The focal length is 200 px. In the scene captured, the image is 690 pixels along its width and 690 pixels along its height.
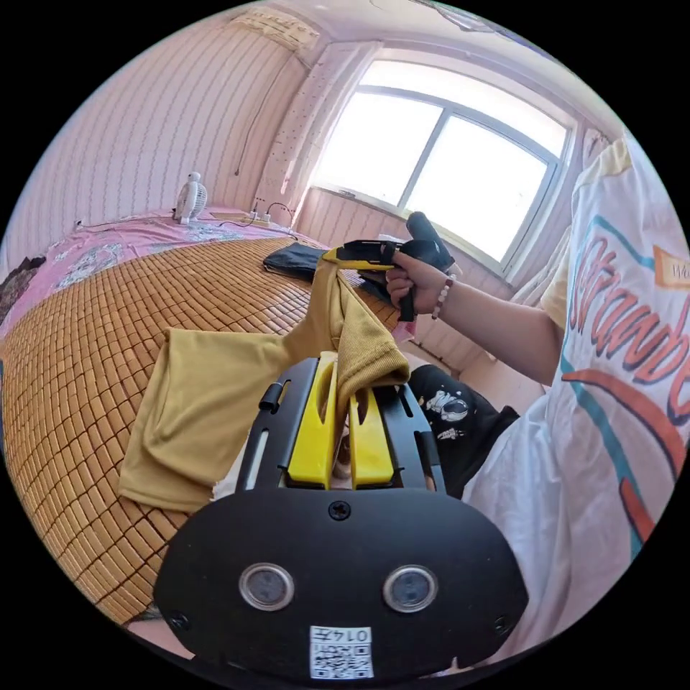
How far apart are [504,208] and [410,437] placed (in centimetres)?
187.4

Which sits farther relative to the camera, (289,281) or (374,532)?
(289,281)

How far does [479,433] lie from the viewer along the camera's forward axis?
222mm

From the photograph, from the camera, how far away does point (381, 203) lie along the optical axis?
1380 mm

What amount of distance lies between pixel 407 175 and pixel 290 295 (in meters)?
1.547

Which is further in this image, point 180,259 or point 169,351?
point 180,259

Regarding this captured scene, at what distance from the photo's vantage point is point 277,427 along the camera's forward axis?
0.242 ft

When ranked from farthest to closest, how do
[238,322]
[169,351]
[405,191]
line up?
[405,191] > [238,322] > [169,351]

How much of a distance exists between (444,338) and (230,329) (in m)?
1.583

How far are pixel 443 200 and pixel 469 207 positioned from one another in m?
0.214

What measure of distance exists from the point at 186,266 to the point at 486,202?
1870 millimetres

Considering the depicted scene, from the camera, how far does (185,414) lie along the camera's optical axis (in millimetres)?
213

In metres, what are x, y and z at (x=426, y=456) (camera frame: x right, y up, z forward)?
(0.030, -0.039, 0.067)

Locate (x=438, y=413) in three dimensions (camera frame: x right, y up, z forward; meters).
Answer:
(0.136, -0.091, 0.278)

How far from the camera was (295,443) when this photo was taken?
69 mm

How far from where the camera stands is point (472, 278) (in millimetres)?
1320

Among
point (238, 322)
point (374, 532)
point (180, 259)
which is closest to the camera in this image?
point (374, 532)

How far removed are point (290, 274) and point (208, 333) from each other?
0.394m

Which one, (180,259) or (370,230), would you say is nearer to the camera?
(180,259)

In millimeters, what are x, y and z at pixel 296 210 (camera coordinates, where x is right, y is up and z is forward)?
(-433, 1218, 1462)

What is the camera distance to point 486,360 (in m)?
1.270

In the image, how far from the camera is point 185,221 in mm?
725

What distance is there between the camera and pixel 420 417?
0.080 m
